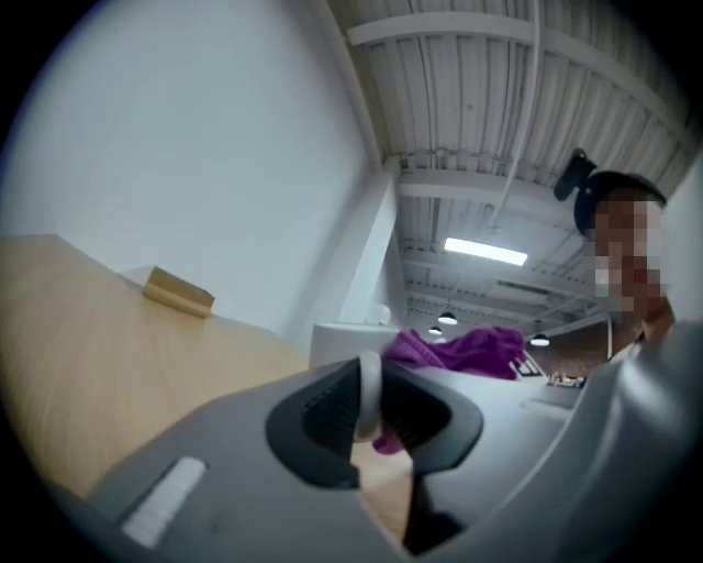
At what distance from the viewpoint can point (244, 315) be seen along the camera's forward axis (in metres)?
0.69

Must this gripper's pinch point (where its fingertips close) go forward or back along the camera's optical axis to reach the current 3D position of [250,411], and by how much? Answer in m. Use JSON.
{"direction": "back", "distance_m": 0.060}

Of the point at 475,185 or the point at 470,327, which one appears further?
the point at 470,327

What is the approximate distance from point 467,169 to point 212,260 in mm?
2354

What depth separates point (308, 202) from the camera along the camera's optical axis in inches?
36.90

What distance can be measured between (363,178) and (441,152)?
36.66 inches

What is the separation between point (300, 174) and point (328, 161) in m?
0.30

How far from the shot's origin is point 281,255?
85.1 centimetres

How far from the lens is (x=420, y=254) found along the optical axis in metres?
3.27

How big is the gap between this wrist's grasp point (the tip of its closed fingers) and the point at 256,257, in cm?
79.6

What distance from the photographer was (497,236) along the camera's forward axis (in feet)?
7.03

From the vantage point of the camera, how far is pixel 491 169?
4.373ft

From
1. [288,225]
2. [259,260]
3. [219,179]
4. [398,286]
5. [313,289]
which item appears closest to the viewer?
[219,179]

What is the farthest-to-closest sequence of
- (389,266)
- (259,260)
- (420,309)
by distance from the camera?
(420,309)
(389,266)
(259,260)

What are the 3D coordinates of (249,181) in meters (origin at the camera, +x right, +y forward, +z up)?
(-0.480, 0.588, 0.429)

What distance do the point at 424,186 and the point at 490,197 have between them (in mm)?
734

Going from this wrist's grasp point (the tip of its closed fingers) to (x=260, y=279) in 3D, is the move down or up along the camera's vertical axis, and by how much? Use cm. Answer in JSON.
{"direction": "up", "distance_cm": 5.2}

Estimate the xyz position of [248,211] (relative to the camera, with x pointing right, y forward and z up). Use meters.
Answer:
(-0.488, 0.623, 0.301)

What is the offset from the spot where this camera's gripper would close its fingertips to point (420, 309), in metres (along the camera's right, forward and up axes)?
(1.763, 4.491, -0.821)

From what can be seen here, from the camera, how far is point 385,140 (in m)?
1.48

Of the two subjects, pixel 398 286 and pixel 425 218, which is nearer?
pixel 425 218

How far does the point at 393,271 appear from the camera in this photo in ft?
10.33

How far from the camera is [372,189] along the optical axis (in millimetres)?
1472

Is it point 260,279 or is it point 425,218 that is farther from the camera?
point 425,218

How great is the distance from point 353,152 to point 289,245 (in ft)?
3.34

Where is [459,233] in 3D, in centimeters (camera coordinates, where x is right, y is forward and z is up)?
(166.1, 244.2, 75.9)

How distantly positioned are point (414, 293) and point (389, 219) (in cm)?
318.3
